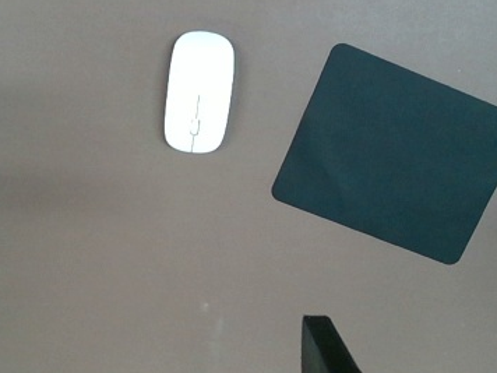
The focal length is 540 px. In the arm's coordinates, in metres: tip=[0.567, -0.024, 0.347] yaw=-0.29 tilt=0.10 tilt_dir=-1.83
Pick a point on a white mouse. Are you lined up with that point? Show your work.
White mouse: at (200, 76)
Where the gripper would land: (166, 121)
Gap right in the picture ≈ 0.031 m
Gap up in the picture ≈ 0.042 m
Picture right, in the arm's axes = (cos(yaw), sin(yaw)) = (cos(-0.29), sin(-0.29)) = (0.958, -0.286)
Picture up, in the arm's axes = (-sin(yaw), cos(yaw)) = (0.286, 0.958)
Move = gap right · picture right + gap up · picture up = 0.031 · (0.958, -0.286) + 0.042 · (0.286, 0.958) = (0.042, 0.031) m
Goal = tip + move = (0.567, -0.024) + (0.042, 0.031) = (0.609, 0.007) m
Distance to move = √(0.042² + 0.031²) = 0.052 m
Lined up (within 0.02 m)? 0.052 ≥ 0.02, so no
